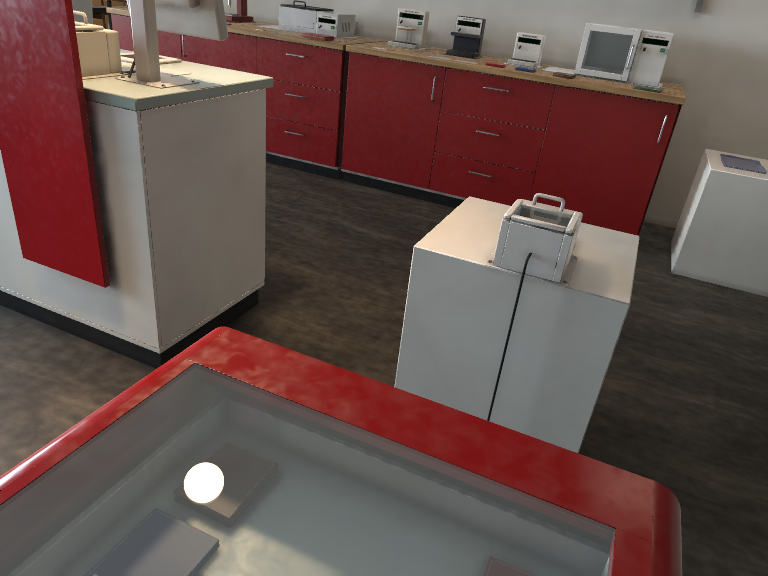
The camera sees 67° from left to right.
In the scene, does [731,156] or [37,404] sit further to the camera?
[731,156]

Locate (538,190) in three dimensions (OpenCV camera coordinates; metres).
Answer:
(0.937, -0.591, 3.493)

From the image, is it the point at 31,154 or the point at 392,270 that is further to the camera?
the point at 392,270

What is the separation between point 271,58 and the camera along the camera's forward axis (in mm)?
3883

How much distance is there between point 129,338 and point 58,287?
331 millimetres

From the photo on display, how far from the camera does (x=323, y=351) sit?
7.232ft

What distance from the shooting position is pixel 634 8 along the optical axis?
3.519 metres

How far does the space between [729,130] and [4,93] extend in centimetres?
377.4

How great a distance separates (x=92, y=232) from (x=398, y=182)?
2379mm

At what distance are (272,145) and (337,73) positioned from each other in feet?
2.455

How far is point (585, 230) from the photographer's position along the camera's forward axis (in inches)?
69.37

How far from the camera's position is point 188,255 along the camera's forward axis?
194.6cm

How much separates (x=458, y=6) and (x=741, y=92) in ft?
6.103

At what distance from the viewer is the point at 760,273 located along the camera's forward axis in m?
3.033

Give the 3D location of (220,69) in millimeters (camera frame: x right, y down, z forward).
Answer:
(-606, -810, 2136)

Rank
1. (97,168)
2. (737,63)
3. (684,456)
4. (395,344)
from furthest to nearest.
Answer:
(737,63) → (395,344) → (684,456) → (97,168)

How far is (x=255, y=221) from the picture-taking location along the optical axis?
2259mm

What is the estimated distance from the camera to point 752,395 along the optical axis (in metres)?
2.237

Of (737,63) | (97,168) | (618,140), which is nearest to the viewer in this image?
(97,168)

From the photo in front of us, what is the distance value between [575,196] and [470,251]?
7.029ft

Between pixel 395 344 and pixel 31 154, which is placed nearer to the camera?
pixel 31 154

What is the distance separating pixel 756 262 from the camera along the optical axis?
3.020m

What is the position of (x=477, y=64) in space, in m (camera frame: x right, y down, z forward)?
(0.549, -1.312, 3.382)
